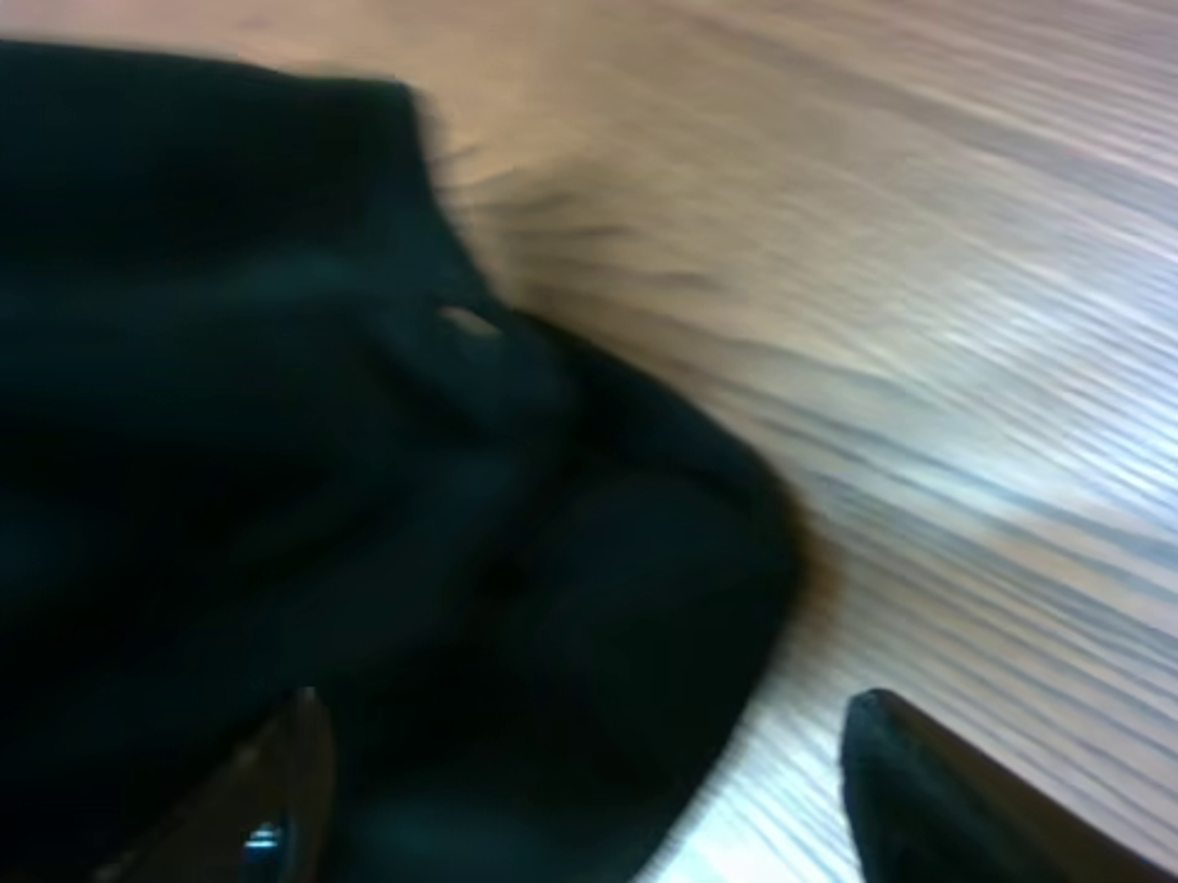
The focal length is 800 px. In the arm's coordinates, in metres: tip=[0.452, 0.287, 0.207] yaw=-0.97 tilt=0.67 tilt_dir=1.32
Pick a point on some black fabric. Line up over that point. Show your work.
Black fabric: at (447, 523)
Going straight down, the gripper lands at: (861, 567)
Error right in the image: about -0.146 m
Error up in the image: about 0.014 m
Image right, in the arm's axes = (cos(yaw), sin(yaw)) = (cos(-0.97), sin(-0.97)) = (0.565, -0.825)
Image up, in the arm's axes = (-sin(yaw), cos(yaw)) = (0.825, 0.565)
Move = error right * image right + error up * image up = -0.146 * (0.565, -0.825) + 0.014 * (0.825, 0.565) = (-0.071, 0.128) m
New position = tip + move = (0.452, 0.287) + (-0.071, 0.128) = (0.381, 0.415) m
Distance to move = sqrt((-0.071)^2 + 0.128^2) = 0.146 m
Lined up already (within 0.02 m)? 0.146 >= 0.02, so no
